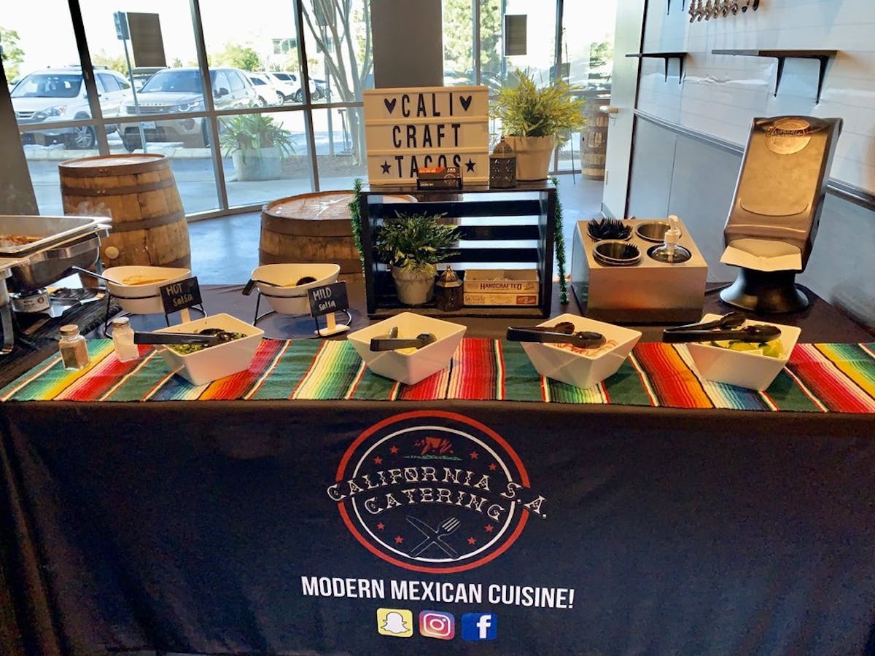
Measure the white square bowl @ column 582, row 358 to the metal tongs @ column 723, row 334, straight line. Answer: The actual distance between the white square bowl @ column 582, row 358 and the metal tongs @ column 723, row 334 is close to 0.30 m.
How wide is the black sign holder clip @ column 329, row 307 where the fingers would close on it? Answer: The black sign holder clip @ column 329, row 307 measures 0.09 m across.
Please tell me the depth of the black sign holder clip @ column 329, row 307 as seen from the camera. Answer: From the lens, the black sign holder clip @ column 329, row 307 is about 1.81 m away.
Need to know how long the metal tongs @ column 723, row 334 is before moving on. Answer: Physically, the metal tongs @ column 723, row 334 is about 0.24 m in length.
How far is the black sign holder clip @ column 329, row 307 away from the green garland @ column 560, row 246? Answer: The Euclidean distance from the black sign holder clip @ column 329, row 307 to the green garland @ column 560, row 246 measures 0.59 m.
